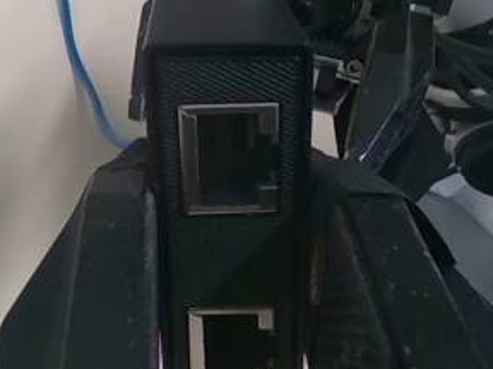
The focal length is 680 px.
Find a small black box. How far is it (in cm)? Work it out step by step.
Pixel: (228, 65)
Endpoints: (156, 202), (305, 196)
Span in the image = √((305 - 156)² + (202 - 196)²) = 149 px
Physical span ≈ 1.8 cm
Depth = focal length × physical span / span in the image = 680 × 1.8 / 149 = 8.2 cm
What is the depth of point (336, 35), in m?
0.189
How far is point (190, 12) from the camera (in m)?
0.093
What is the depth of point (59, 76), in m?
0.401
